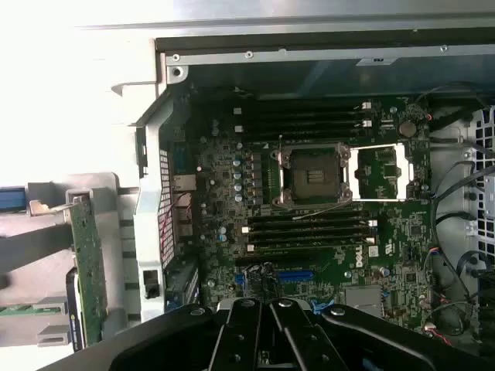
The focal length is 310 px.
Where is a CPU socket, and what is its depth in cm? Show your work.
Pixel: (313, 171)
Endpoints: (279, 177), (348, 175)
Size in pixels = sqrt((348 - 279)**2 + (177 - 175)**2) = 69 px
Physical size ~ 8.1 cm
Distance from the camera = focal length * physical size / size in pixels = 310 * 8.1 / 69 = 36.4 cm
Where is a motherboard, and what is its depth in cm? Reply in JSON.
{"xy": [306, 206], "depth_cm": 36.1}
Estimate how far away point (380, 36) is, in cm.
20.9
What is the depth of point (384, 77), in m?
0.293
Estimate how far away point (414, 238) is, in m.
0.369
